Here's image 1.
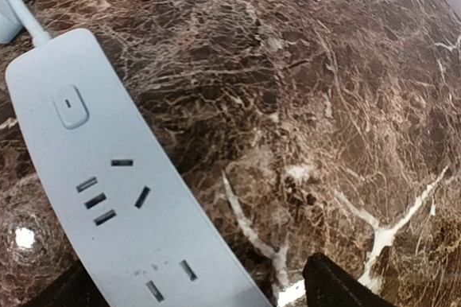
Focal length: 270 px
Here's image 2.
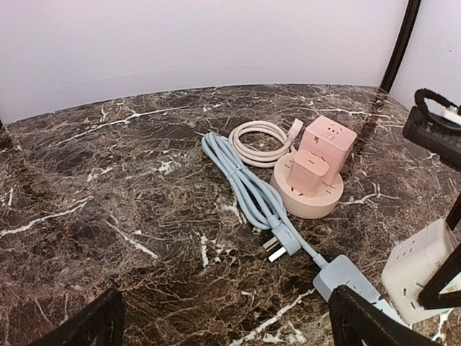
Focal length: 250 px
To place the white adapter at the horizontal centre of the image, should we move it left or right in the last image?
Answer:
left
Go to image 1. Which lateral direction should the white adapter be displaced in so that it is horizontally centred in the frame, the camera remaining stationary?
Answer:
right
